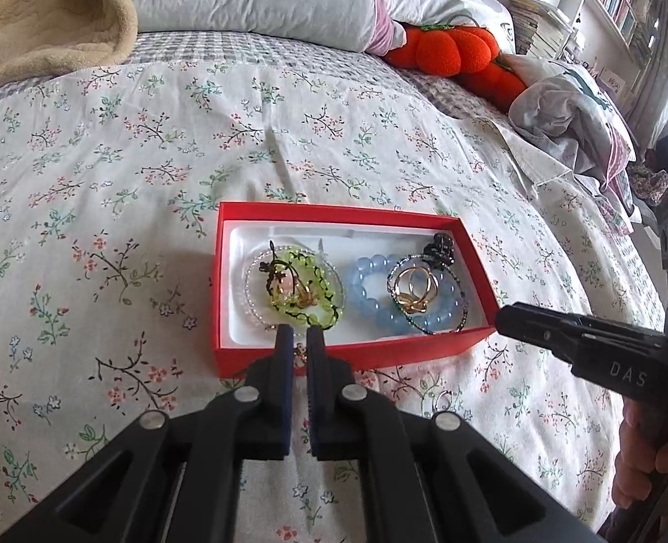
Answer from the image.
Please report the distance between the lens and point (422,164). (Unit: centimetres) about 38.9 cm
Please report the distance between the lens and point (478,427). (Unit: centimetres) about 19.0 cm
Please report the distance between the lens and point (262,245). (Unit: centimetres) about 17.9 cm
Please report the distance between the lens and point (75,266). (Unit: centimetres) about 16.0 cm
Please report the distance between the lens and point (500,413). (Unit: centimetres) about 20.2 cm
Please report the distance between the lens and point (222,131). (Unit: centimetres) about 30.2 cm
